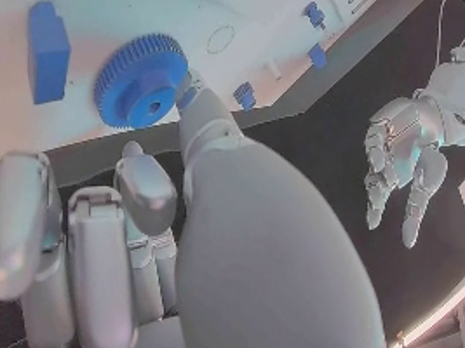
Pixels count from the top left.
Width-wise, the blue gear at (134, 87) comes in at 57 mm.
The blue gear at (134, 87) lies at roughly 125 mm from the camera.
